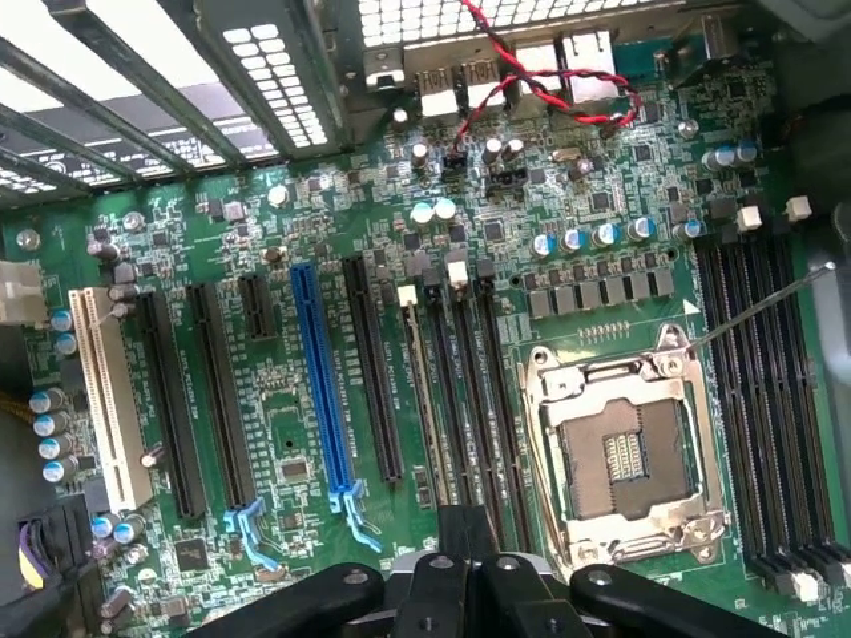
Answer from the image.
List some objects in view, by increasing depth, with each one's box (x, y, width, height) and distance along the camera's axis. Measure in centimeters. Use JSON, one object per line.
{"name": "white PCI slot", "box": [69, 288, 84, 225], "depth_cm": 19.5}
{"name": "black expansion slot", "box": [134, 292, 73, 228], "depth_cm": 20.0}
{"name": "cylindrical capacitor", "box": [51, 310, 22, 22], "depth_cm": 20.1}
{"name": "cylindrical capacitor", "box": [411, 142, 18, 27], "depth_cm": 20.1}
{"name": "cylindrical capacitor", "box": [29, 388, 37, 27], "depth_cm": 20.1}
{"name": "cylindrical capacitor", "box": [37, 433, 36, 27], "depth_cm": 20.1}
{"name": "black expansion slot", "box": [186, 283, 69, 227], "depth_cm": 20.2}
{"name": "cylindrical capacitor", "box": [43, 456, 37, 28], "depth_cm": 20.2}
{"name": "cylindrical capacitor", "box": [481, 138, 22, 27], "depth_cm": 20.2}
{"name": "cylindrical capacitor", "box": [33, 411, 37, 26], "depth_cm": 20.2}
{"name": "cylindrical capacitor", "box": [501, 138, 23, 24], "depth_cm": 20.2}
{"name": "black expansion slot", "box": [238, 274, 39, 66], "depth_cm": 20.3}
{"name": "cylindrical capacitor", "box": [113, 514, 32, 31], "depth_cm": 20.4}
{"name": "black expansion slot", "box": [342, 255, 61, 227], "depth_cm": 20.5}
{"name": "cylindrical capacitor", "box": [592, 223, 26, 26], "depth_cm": 20.8}
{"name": "cylindrical capacitor", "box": [626, 217, 30, 25], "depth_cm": 20.9}
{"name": "cylindrical capacitor", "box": [702, 146, 33, 25], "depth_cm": 20.9}
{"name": "black memory slot", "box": [451, 287, 56, 259], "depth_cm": 21.3}
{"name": "black memory slot", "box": [477, 278, 56, 274], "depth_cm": 21.3}
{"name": "black memory slot", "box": [424, 284, 51, 221], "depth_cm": 21.4}

